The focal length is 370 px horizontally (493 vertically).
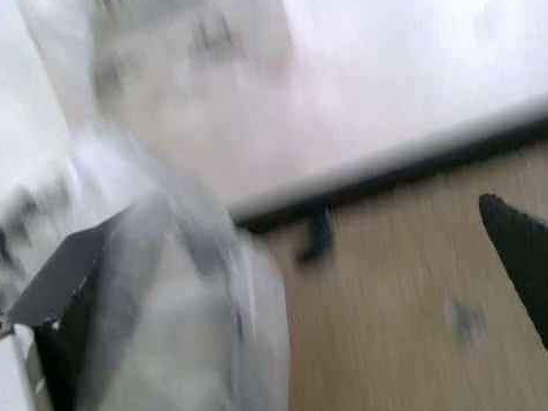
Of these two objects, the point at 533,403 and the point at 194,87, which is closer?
the point at 533,403

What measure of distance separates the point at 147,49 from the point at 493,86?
388 mm

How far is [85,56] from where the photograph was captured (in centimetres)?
35.4

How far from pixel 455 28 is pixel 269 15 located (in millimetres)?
197

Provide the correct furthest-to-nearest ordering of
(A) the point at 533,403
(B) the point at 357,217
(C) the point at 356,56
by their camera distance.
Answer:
(B) the point at 357,217 → (C) the point at 356,56 → (A) the point at 533,403

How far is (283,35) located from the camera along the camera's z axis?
384 millimetres

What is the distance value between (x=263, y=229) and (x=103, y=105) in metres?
0.238

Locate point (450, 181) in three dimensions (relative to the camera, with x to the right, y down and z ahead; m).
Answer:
(0.225, -0.022, 0.466)

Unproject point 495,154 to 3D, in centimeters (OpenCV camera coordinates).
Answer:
(28.0, -4.8, 45.9)

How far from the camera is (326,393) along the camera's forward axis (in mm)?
386

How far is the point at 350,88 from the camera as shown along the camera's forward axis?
0.423 meters

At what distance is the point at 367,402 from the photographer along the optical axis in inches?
14.44

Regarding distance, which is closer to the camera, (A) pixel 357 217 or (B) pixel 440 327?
(B) pixel 440 327

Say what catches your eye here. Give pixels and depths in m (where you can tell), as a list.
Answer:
- wall (437,23): 0.383 m
- garbage bag (166,300)

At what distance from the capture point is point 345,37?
39.1 centimetres

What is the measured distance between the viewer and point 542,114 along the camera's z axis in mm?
436

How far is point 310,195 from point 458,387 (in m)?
0.242

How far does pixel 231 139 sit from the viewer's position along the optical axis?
46.1cm
